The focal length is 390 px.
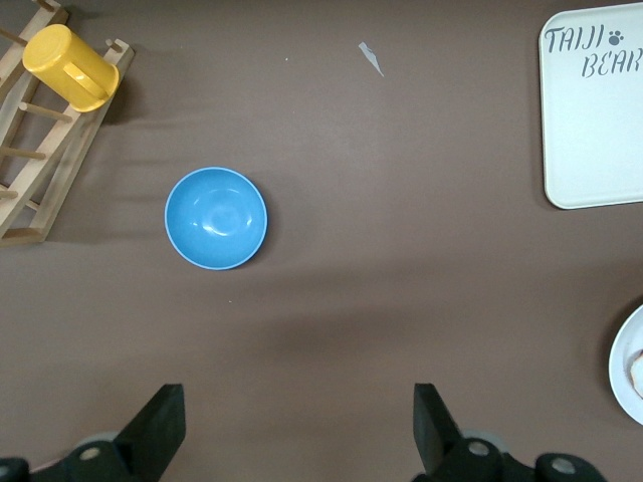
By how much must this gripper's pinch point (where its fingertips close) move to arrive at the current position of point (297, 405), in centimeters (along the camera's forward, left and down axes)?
(42.4, 3.1, 18.0)

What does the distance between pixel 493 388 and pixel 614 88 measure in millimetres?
460

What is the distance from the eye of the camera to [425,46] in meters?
0.529

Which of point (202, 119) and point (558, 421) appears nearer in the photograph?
point (202, 119)

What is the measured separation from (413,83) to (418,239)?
216 millimetres

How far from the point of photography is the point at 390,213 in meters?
0.554

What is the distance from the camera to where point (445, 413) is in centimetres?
12.6

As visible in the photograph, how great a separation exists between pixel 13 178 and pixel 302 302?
1.466 feet

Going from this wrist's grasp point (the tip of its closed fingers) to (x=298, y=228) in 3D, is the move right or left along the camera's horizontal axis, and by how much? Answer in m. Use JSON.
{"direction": "left", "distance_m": 0.027}

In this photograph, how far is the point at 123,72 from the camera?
525 mm

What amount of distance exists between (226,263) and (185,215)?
85 millimetres

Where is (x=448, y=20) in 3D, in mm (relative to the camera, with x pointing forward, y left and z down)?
(525, -168, -306)

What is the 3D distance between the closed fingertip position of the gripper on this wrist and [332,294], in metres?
0.404

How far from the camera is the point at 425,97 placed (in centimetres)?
53.6

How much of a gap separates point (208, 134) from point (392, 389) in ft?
1.504

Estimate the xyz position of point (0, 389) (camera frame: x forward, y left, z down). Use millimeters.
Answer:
(586, 492, 218)

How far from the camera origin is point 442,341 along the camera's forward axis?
57.6 cm

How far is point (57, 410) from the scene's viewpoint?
0.590m

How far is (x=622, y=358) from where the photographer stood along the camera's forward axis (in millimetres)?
562

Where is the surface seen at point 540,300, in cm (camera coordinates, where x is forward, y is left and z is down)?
(56.9, -31.7, 8.2)

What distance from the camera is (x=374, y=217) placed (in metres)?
0.555

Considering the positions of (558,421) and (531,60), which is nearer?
(531,60)

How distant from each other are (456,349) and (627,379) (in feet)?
0.827

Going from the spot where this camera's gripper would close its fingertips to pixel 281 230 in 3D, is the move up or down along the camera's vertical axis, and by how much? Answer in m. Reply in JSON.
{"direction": "up", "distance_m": 0.084}

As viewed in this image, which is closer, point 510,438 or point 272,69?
point 272,69
